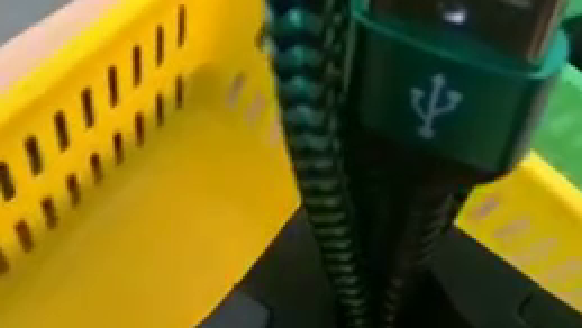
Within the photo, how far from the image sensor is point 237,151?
0.612ft

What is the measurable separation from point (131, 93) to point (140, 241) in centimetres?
3.6

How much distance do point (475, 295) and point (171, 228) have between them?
0.110m

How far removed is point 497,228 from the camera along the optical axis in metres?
0.159

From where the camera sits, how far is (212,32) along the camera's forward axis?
0.552ft

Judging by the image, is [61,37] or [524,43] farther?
[61,37]

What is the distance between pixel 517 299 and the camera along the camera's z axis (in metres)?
0.074

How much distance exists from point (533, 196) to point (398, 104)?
0.093 meters

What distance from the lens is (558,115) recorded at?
17.3cm

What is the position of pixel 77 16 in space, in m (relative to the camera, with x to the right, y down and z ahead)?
(-0.054, -0.038, 0.185)

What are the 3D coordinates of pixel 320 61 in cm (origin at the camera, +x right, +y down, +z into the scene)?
(0.2, -0.8, 5.9)

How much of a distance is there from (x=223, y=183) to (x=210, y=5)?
0.046 meters

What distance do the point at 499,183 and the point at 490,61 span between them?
0.095 meters

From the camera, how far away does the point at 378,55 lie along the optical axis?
62mm

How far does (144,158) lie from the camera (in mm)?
178

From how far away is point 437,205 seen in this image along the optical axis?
7.0cm

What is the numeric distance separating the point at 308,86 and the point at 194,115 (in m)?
0.128

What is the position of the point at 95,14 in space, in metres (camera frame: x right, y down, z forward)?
(-0.050, -0.039, 0.185)

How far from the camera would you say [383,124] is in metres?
0.064

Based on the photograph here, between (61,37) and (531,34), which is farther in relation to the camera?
(61,37)

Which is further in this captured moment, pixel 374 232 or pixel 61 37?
pixel 61 37
